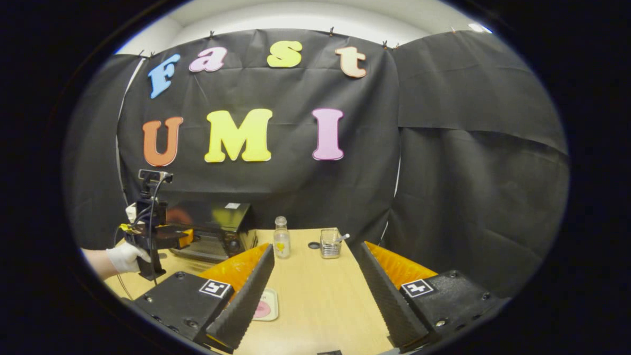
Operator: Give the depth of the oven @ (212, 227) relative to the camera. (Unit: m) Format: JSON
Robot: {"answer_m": 0.446}
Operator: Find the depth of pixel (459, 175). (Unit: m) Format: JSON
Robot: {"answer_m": 0.547}
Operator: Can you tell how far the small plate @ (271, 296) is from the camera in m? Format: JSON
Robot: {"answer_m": 0.384}
